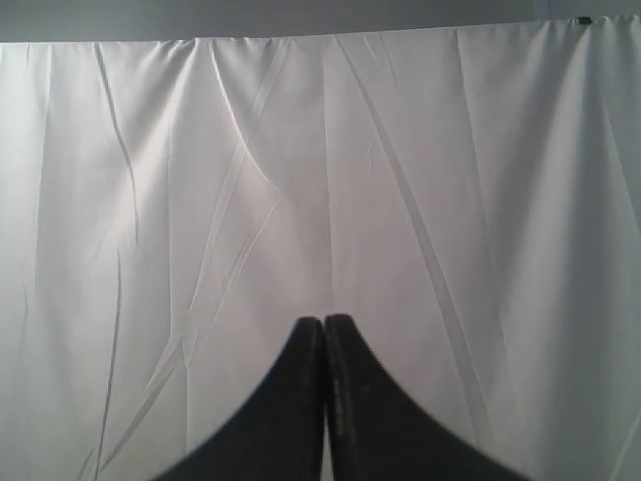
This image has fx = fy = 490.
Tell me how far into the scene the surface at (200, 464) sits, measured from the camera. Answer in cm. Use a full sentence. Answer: From the lens, the surface at (200, 464) is about 6.3cm away.
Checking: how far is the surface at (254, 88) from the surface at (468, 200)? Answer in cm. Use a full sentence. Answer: As the crow flies, the surface at (254, 88) to the surface at (468, 200) is 42.5cm.
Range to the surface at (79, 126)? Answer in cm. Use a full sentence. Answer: Measured from the camera, the surface at (79, 126) is 88.3cm away.
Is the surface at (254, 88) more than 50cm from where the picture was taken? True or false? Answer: True.
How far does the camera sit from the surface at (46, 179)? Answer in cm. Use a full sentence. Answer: The distance between the lens and the surface at (46, 179) is 88.4cm.
